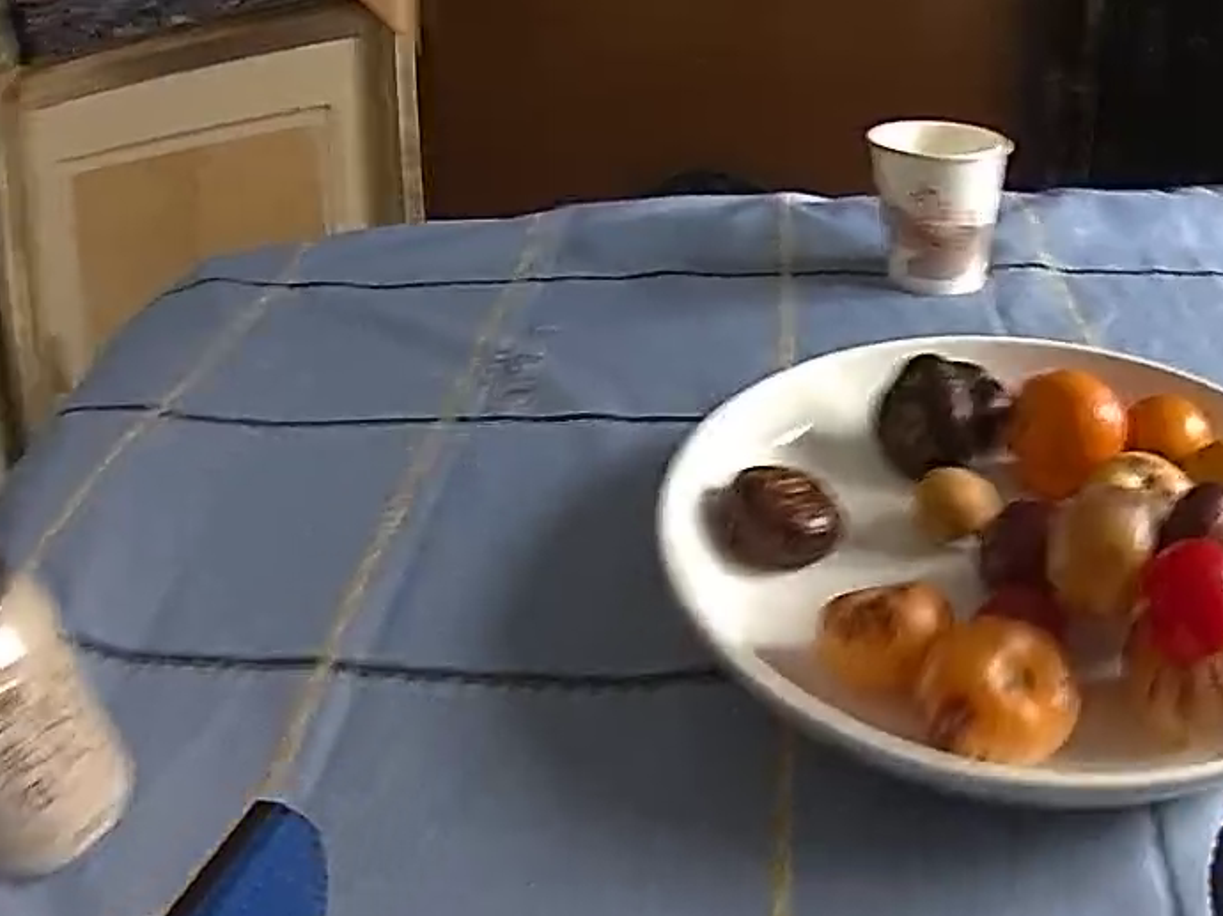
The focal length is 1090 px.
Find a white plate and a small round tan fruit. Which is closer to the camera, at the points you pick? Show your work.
White plate: pixel (805, 420), depth ~ 43.6 cm
Small round tan fruit: pixel (874, 644), depth ~ 30.9 cm
Comparison: 30.9 < 43.6
Answer: small round tan fruit
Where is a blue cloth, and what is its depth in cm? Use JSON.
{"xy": [334, 516], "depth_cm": 42.7}
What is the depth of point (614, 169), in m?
1.36
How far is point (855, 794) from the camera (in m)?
0.31
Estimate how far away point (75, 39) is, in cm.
127.8
